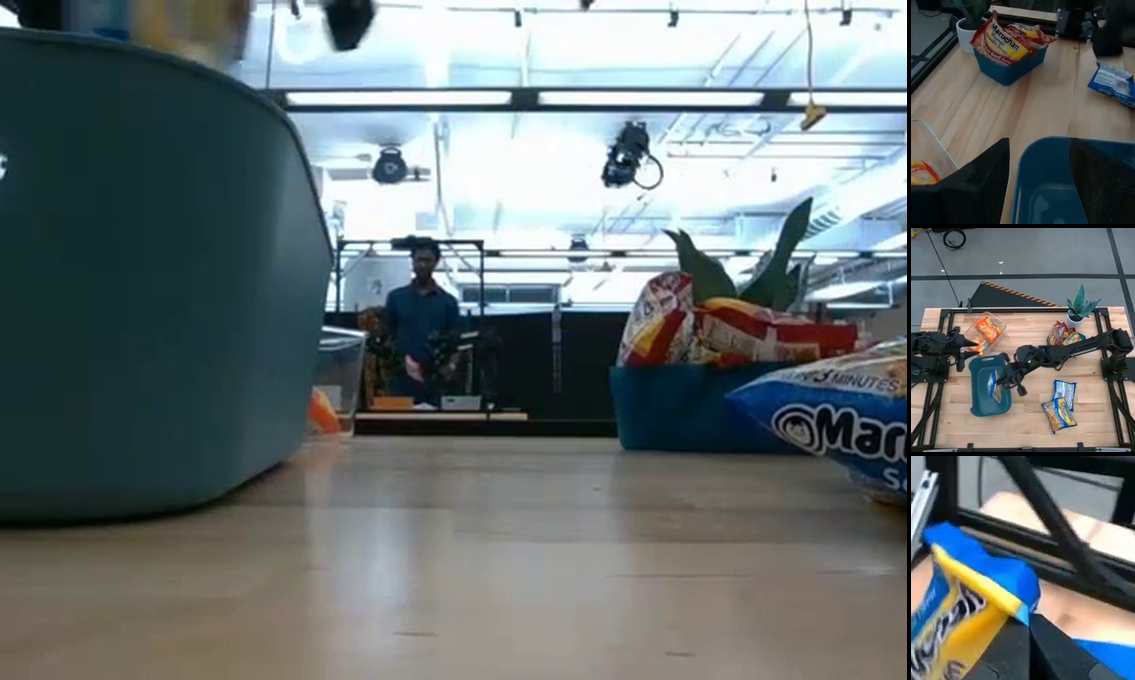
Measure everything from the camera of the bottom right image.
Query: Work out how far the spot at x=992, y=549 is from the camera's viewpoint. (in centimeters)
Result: 51.1 cm
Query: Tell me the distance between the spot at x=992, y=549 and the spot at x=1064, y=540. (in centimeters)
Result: 10.9 cm
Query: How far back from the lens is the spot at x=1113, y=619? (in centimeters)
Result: 46.3 cm
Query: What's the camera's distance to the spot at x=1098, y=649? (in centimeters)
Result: 41.5 cm
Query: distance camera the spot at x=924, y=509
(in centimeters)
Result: 42.3 cm
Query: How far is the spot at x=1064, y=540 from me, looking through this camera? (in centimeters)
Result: 45.0 cm
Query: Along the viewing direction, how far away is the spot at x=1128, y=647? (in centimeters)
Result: 41.6 cm
